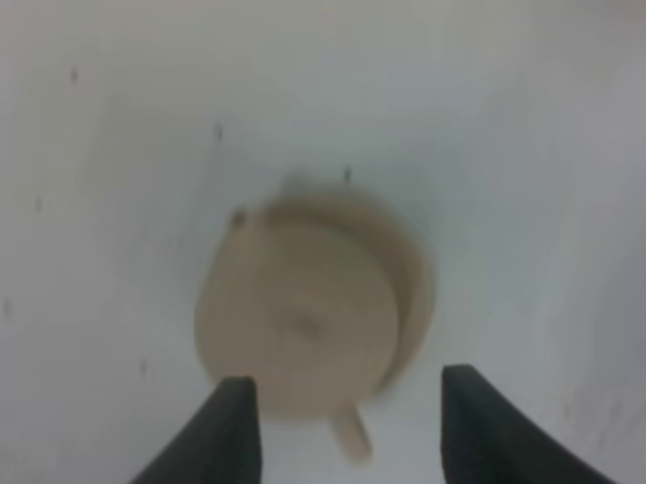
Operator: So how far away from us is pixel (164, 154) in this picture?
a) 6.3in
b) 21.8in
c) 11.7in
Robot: c) 11.7in
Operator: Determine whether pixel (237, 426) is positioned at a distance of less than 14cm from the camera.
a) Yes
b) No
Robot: a) Yes
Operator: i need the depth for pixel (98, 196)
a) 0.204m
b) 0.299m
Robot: b) 0.299m
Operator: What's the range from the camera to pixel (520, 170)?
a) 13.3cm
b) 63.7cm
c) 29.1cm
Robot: c) 29.1cm
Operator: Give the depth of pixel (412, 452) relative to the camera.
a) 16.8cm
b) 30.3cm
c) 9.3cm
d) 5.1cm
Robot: b) 30.3cm
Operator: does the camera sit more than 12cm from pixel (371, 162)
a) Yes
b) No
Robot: a) Yes
